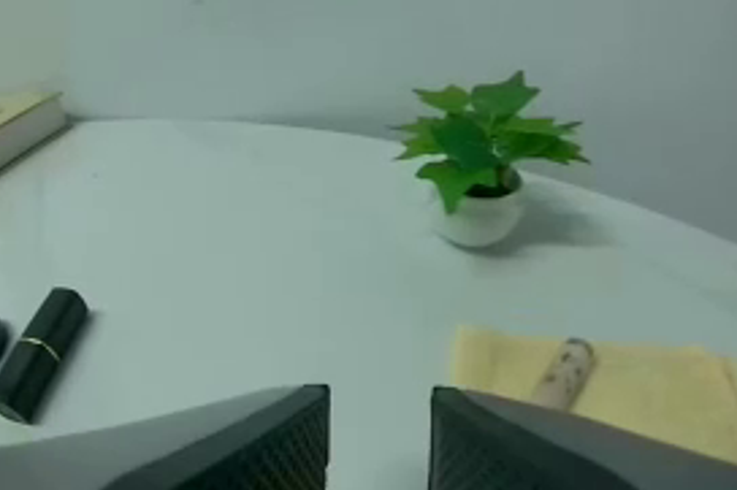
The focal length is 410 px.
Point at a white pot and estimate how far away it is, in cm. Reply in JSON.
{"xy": [478, 223], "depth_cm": 23.5}
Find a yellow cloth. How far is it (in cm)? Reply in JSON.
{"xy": [684, 396], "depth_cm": 16.3}
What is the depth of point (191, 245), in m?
0.260
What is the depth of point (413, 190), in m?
0.314
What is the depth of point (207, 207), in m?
0.295
